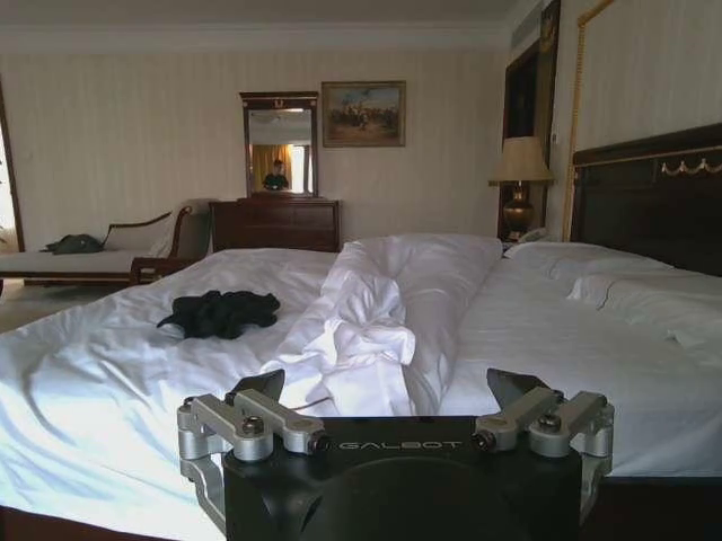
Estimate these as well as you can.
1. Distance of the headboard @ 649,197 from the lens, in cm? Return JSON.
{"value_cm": 192.6}
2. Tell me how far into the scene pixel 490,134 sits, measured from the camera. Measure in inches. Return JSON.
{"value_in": 166.0}
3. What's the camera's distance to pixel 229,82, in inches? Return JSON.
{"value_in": 164.0}
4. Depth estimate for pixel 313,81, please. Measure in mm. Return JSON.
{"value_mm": 4156}
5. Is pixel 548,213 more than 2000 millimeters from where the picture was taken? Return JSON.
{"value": true}
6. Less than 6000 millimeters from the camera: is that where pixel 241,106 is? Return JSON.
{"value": true}
